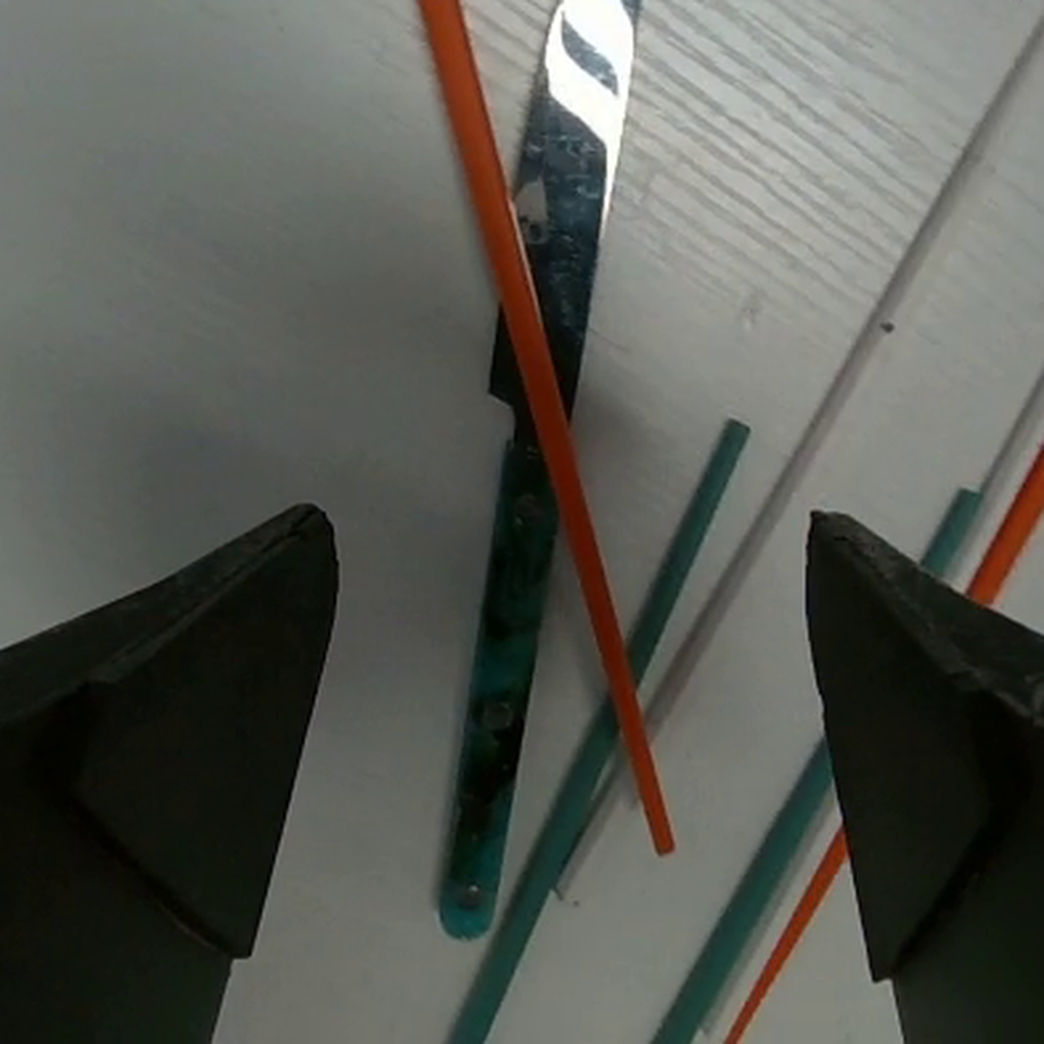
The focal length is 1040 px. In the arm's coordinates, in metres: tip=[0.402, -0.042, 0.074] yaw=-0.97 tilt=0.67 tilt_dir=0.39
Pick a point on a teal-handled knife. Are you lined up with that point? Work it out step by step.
Teal-handled knife: at (573, 131)
Going straight down, the gripper lands at: (531, 440)
Gap right in the image ≈ 0.009 m
Gap up in the image ≈ 0.058 m
Image right, in the arm's axes = (cos(yaw), sin(yaw)) = (cos(-0.97), sin(-0.97)) = (0.565, -0.825)
Image up, in the arm's axes = (-sin(yaw), cos(yaw)) = (0.825, 0.565)
Move = gap right · image right + gap up · image up = 0.009 · (0.565, -0.825) + 0.058 · (0.825, 0.565) = (0.053, 0.025) m
Goal = tip + move = (0.402, -0.042) + (0.053, 0.025) = (0.455, -0.017) m
Distance to move = √(0.053² + 0.025²) = 0.059 m
Lined up (within 0.02 m)? 0.059 ≥ 0.02, so no
